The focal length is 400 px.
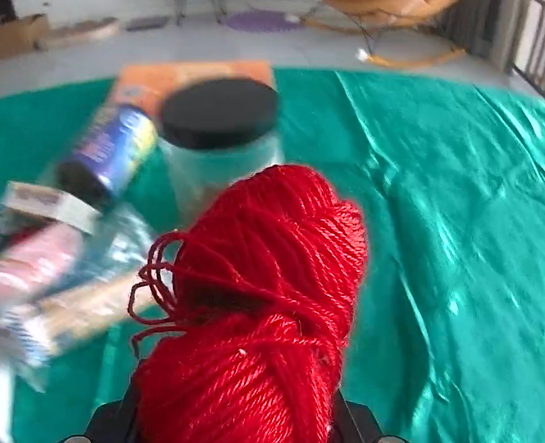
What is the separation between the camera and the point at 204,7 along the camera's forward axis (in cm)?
240.1

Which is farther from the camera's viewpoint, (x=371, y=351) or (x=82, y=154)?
(x=82, y=154)

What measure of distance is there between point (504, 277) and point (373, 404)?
17.5cm

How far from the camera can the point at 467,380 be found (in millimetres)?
236

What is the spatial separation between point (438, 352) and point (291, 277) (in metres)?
0.203

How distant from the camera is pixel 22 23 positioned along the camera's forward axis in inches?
81.97

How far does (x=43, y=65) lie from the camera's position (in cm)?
202.0

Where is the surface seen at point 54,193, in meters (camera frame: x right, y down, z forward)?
(-0.174, -0.027, 0.284)

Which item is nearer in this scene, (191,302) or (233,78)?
(191,302)

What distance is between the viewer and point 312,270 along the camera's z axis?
0.101 metres

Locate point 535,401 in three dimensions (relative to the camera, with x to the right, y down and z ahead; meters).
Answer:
(0.199, 0.123, 0.223)

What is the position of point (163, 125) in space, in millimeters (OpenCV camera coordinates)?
(-67, -62, 238)

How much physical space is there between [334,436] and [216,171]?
192 mm

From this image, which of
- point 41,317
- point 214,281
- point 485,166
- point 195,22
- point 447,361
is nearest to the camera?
point 214,281

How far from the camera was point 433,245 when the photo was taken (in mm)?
315

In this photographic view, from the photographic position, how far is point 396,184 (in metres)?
0.374

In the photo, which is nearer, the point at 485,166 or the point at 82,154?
the point at 82,154

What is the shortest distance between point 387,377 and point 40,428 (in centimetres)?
23.5

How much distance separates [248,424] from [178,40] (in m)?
2.376

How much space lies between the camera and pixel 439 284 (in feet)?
0.950

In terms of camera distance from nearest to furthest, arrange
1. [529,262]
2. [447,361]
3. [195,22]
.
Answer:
1. [447,361]
2. [529,262]
3. [195,22]

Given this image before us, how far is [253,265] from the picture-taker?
0.331 feet

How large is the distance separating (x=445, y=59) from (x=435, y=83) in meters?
1.730
